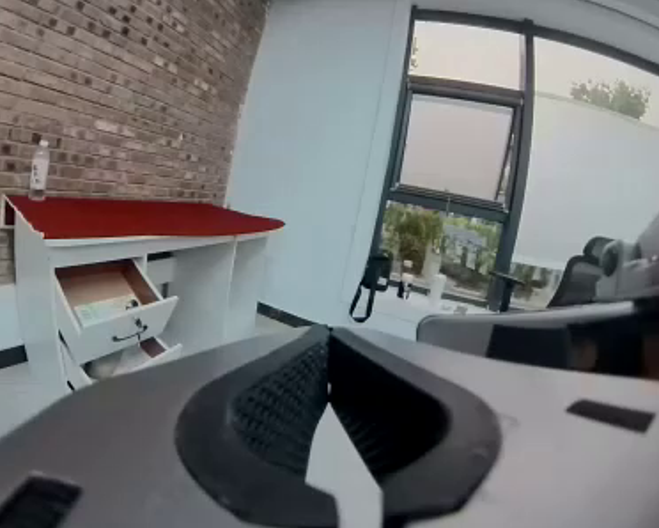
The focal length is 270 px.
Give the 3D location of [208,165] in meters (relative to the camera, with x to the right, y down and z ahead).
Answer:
(-0.846, -0.650, 1.649)

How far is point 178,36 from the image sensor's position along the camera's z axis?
99.9 cm

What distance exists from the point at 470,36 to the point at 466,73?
0.341 m

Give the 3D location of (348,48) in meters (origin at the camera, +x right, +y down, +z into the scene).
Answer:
(0.140, -1.459, 1.440)

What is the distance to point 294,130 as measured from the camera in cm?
166.6

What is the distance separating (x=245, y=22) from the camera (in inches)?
54.05

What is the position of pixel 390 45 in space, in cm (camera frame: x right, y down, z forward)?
(42.9, -142.7, 136.3)

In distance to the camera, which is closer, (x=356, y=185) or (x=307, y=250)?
(x=356, y=185)

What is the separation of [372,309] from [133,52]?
2022mm

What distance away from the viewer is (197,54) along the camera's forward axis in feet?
3.839

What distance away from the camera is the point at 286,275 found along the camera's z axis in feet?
6.170

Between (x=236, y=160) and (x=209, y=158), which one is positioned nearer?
(x=209, y=158)

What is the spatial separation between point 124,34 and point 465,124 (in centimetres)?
217.1

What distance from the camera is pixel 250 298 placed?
1.654m

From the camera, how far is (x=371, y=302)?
168.8 centimetres

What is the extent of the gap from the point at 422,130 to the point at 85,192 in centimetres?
210.2

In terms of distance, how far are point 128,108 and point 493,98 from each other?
2260 millimetres

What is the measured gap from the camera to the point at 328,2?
1.392 meters

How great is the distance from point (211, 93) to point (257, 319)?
5.281 feet

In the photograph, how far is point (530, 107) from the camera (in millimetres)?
1387
